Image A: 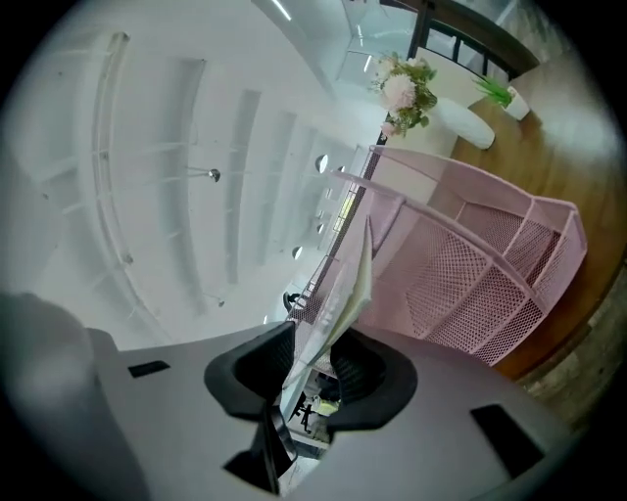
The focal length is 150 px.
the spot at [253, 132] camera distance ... 8.6 ft.
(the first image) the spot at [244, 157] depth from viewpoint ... 9.2 ft.
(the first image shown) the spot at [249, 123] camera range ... 7.9 ft.
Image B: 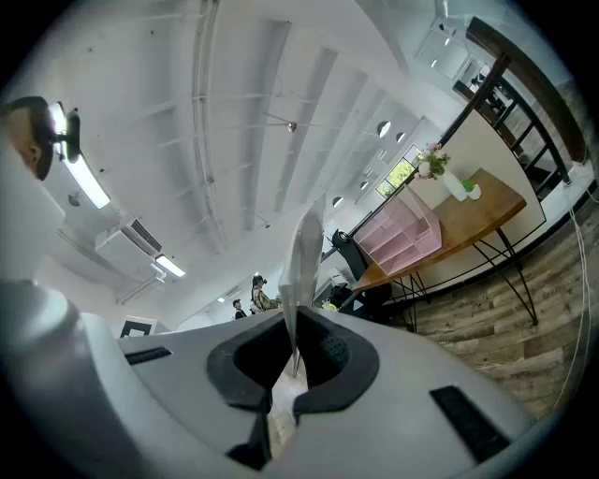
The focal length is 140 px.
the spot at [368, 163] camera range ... 18.9 ft.
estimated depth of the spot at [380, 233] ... 2.1 ft.
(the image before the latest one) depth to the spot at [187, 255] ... 8.3 ft.
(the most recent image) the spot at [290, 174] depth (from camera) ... 14.0 ft.
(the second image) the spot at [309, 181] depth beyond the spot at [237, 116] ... 11.3 ft.
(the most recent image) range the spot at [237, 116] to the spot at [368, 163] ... 19.5 ft.
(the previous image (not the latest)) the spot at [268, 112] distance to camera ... 8.6 ft.
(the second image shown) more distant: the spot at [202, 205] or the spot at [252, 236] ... The spot at [252, 236].
